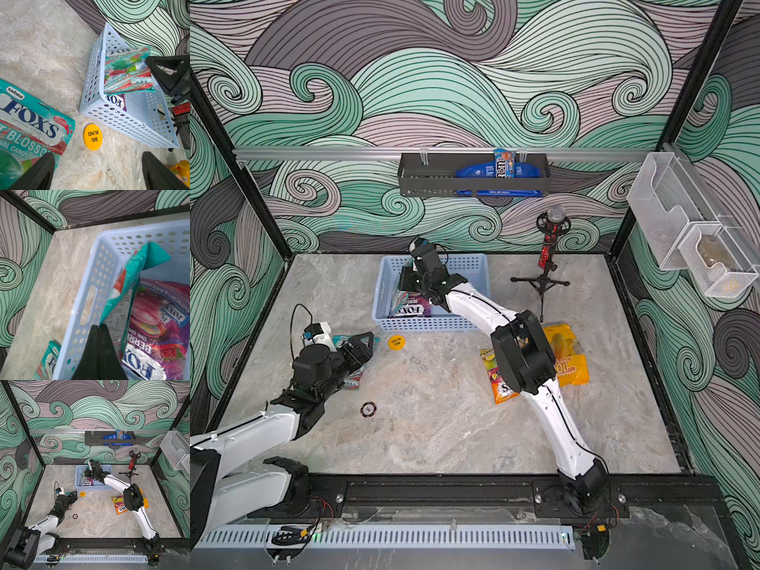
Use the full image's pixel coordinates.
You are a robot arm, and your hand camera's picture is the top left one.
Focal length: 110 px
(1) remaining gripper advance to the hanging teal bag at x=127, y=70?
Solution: 180 mm
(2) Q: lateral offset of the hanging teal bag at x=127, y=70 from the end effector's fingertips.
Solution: right: 67 mm
